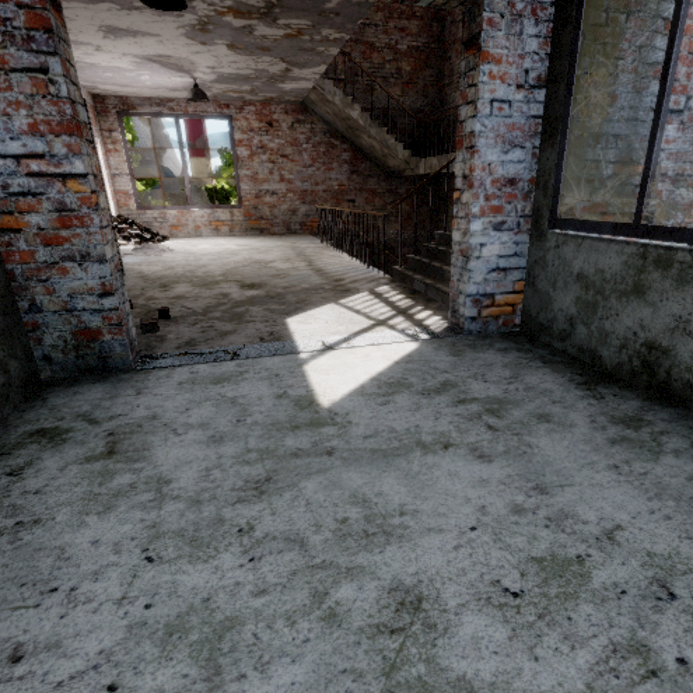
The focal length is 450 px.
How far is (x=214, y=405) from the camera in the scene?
252 centimetres

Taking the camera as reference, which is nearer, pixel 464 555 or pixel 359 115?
pixel 464 555

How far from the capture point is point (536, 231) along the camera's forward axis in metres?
3.33

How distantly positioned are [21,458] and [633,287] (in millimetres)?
3235

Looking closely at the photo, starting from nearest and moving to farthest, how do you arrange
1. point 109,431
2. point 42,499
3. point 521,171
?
point 42,499 → point 109,431 → point 521,171

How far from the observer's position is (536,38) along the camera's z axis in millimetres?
3011

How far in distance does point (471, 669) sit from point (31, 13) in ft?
11.0

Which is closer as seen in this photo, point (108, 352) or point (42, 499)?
point (42, 499)

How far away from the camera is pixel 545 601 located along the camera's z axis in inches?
46.3

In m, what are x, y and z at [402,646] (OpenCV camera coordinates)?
(0.15, 0.77, 1.09)

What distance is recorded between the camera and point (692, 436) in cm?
195

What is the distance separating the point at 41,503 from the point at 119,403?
2.89 ft

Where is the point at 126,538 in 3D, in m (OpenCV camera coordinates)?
(-0.74, 0.65, 1.55)

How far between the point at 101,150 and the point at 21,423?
35.8ft

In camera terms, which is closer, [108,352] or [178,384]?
[178,384]

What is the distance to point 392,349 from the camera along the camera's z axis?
10.9 feet

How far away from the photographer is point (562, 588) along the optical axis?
3.97 ft

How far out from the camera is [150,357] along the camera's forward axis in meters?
3.30

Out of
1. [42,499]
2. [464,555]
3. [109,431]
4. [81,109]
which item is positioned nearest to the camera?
[464,555]

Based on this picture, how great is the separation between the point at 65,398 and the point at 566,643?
9.04ft

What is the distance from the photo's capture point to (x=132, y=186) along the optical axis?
475 inches

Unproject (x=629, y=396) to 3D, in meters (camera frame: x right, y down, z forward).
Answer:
(1.60, 0.28, 2.37)

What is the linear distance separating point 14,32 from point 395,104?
1177cm
